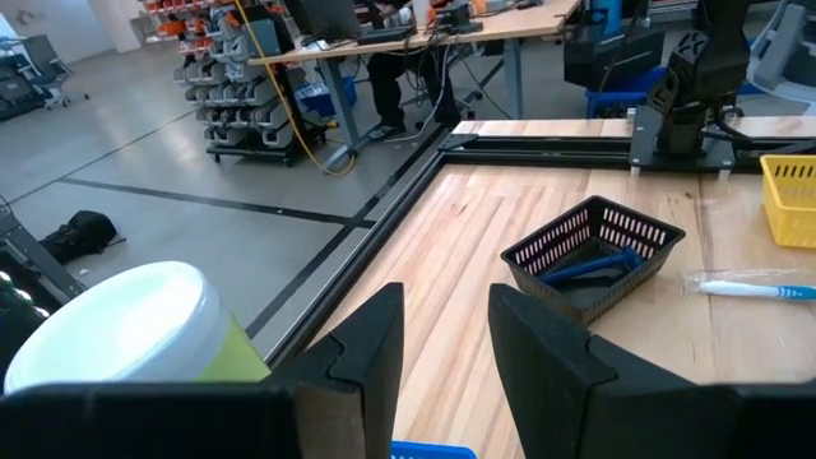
**Question:** Is the toothbrush @ (718,287) beyond a 30 cm straight-line reach from the fingertips of the gripper?
**Answer:** yes

**Question:** Does the gripper move away from the black basket @ (602,227) when it travels right?
**Answer:** no

**Question:** Quick check: if the gripper pushes 50 cm straight ahead, do the fingertips stop short of the black basket @ (602,227)?
**Answer:** no

